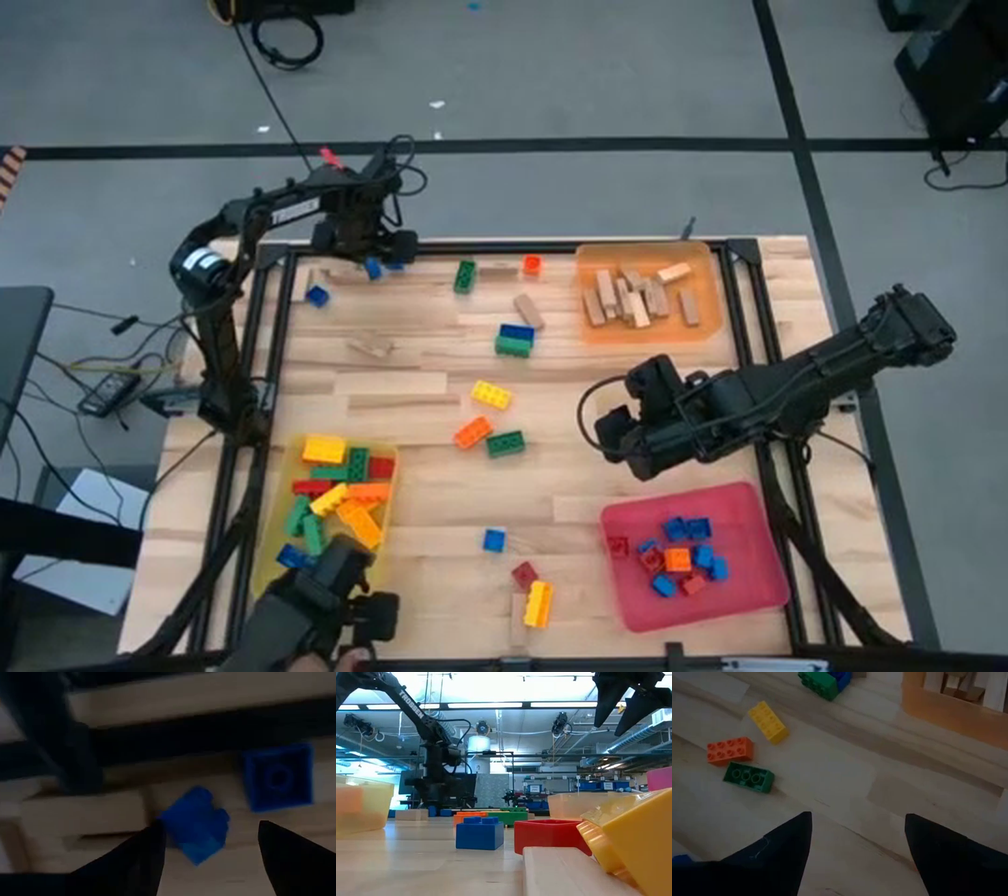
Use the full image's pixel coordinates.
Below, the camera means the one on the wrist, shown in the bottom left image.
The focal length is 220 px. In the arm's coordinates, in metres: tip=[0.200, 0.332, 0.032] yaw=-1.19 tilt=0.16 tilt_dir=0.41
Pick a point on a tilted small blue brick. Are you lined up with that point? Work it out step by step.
Tilted small blue brick: at (195, 825)
Going straight down, the gripper lands at: (215, 831)
Error right in the picture ≈ -0.010 m
Error up in the picture ≈ 0.004 m
Picture right, in the arm's axes = (cos(yaw), sin(yaw)) = (cos(-1.19), sin(-1.19)) = (0.372, -0.928)
Picture up, in the arm's axes = (-sin(yaw), cos(yaw)) = (0.928, 0.372)
Move = error right × picture right + error up × picture up = -0.010 × (0.372, -0.928) + 0.004 × (0.928, 0.372) = (0.000, 0.011) m
New position = tip + move = (0.200, 0.332) + (0.000, 0.011) = (0.200, 0.343) m
Distance to move = √(0.000² + 0.011²) = 0.011 m
Lined up (within 0.02 m)? 0.011 < 0.02, so yes
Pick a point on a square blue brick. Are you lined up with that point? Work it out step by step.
Square blue brick: at (277, 777)
Going straight down, the gripper lands at: (215, 831)
Error right in the picture ≈ 0.032 m
Error up in the picture ≈ 0.026 m
Picture right, in the arm's axes = (cos(yaw), sin(yaw)) = (cos(-1.19), sin(-1.19)) = (0.372, -0.928)
Picture up, in the arm's axes = (-sin(yaw), cos(yaw)) = (0.928, 0.372)
Move = error right × picture right + error up × picture up = 0.032 × (0.372, -0.928) + 0.026 × (0.928, 0.372) = (0.036, -0.020) m
New position = tip + move = (0.200, 0.332) + (0.036, -0.020) = (0.236, 0.312) m
Distance to move = √(0.036² + (-0.020)²) = 0.041 m
Lined up (within 0.02 m)? 0.041 ≥ 0.02, so no
